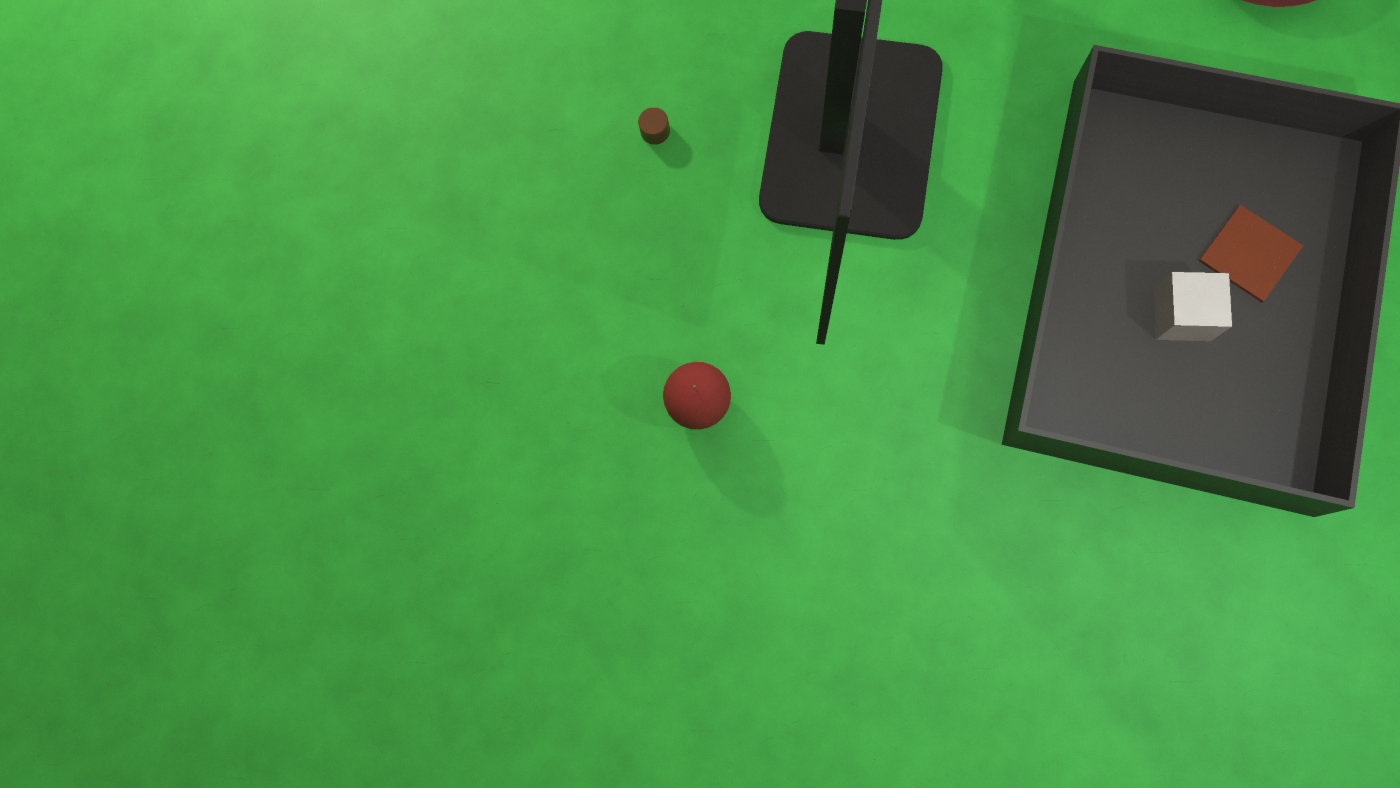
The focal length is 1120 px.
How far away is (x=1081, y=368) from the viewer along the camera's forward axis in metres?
1.11

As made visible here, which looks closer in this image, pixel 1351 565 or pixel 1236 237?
pixel 1351 565

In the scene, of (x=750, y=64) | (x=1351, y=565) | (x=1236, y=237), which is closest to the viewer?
(x=1351, y=565)

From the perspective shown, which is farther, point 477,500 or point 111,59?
point 111,59

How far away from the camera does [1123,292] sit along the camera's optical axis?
1124 mm

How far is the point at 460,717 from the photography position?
3.521 ft

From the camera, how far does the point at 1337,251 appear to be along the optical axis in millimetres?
1121

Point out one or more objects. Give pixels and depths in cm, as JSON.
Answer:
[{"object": "cube", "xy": [1192, 306], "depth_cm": 106.3}, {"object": "monitor", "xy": [885, 143], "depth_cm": 116.6}]

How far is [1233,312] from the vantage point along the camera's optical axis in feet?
3.65

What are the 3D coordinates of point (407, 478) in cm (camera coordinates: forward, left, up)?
(112.8, 29.5, -8.5)

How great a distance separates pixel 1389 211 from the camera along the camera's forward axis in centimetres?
105.3

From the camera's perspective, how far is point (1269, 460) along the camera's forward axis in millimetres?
1080

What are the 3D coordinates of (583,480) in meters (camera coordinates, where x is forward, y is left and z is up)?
(1.117, 0.116, -0.086)

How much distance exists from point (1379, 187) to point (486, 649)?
974mm

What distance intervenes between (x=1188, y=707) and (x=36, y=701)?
1109mm

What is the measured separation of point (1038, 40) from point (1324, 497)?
0.55 meters

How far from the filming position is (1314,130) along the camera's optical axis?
1146 mm

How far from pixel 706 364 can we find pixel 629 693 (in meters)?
0.32
